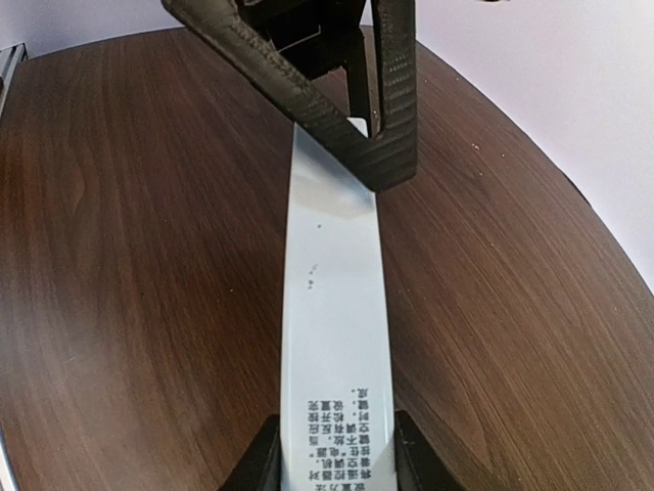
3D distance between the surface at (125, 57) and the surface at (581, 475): 647 mm.
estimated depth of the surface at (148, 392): 165 mm.
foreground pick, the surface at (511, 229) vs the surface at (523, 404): The surface at (523, 404).
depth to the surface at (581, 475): 193 mm.
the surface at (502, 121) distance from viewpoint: 492 mm.
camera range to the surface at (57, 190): 214 mm.
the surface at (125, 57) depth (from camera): 335 mm.
